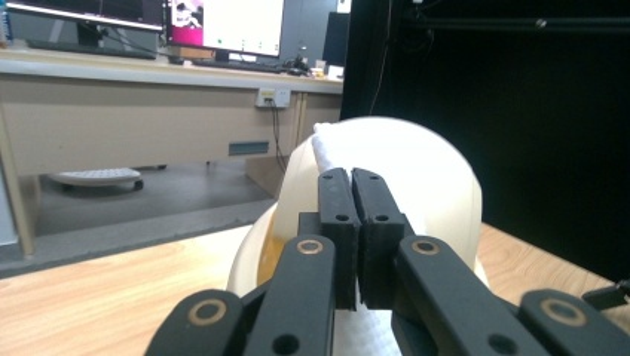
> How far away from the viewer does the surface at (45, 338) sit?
0.9 ft.
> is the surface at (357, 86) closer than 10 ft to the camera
Yes.
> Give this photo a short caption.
Black gripper before a cream-coloured rounded object
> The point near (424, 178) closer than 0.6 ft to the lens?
Yes.
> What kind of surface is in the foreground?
It is a light wood-look tabletop.
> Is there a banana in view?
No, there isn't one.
